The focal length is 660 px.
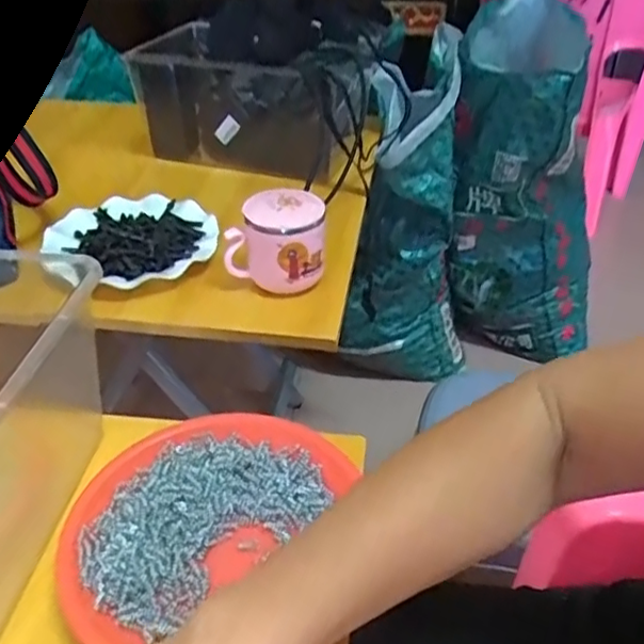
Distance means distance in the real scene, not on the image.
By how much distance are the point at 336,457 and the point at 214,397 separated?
0.761m

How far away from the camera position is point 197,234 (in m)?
0.723

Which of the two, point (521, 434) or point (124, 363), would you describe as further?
point (124, 363)

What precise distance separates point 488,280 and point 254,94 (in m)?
0.575

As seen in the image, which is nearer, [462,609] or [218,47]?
[462,609]

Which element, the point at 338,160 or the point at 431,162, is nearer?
the point at 338,160

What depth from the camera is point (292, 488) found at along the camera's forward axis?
45.6 cm

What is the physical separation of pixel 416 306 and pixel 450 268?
0.132 meters

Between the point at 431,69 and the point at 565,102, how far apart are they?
25.8cm

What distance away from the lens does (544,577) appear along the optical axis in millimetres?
510

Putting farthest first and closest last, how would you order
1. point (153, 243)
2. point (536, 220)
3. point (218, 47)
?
1. point (536, 220)
2. point (218, 47)
3. point (153, 243)

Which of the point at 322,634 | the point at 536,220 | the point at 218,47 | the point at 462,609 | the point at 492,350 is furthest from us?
the point at 492,350

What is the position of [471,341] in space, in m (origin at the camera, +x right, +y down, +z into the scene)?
(0.307, 0.040, 1.344)

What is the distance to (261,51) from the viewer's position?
0.877 metres

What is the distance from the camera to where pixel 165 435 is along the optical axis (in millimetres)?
481

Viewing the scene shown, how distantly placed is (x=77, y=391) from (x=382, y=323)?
746 mm

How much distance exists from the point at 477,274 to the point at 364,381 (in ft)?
0.974

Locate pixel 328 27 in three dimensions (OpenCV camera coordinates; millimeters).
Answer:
(9, -365, 812)

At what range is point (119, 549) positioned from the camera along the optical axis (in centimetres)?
41.0

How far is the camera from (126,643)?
0.370 metres

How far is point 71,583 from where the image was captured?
0.389 metres

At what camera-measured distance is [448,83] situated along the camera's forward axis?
1.025 m

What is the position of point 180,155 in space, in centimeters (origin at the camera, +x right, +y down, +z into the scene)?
(-19.8, -23.4, 92.1)
